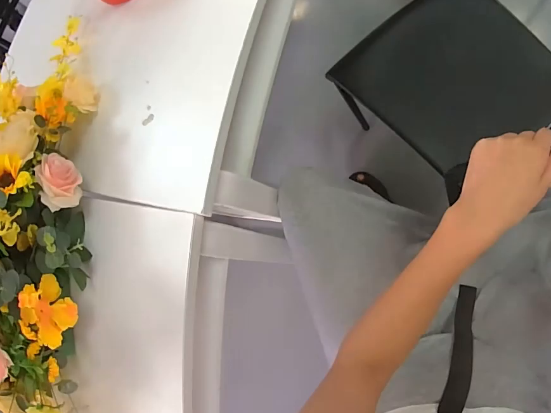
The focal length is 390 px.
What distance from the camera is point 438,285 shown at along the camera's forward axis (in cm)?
33.4

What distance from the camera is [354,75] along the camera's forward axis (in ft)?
2.516

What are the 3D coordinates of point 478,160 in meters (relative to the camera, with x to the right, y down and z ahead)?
(0.187, -0.043, 0.327)

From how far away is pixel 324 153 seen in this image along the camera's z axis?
1172 mm

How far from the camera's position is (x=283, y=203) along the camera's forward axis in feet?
2.280

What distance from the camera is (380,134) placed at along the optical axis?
114.3cm

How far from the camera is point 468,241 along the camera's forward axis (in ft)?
1.043

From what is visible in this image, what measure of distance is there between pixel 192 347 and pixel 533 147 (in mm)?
470

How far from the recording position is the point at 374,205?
0.759 metres

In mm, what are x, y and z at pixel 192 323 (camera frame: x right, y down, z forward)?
(-117, 152, 497)

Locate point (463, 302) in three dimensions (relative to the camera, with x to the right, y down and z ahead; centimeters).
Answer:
(31.0, 17.0, 59.5)

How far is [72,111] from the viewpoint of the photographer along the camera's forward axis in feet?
1.758

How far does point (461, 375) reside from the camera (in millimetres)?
446
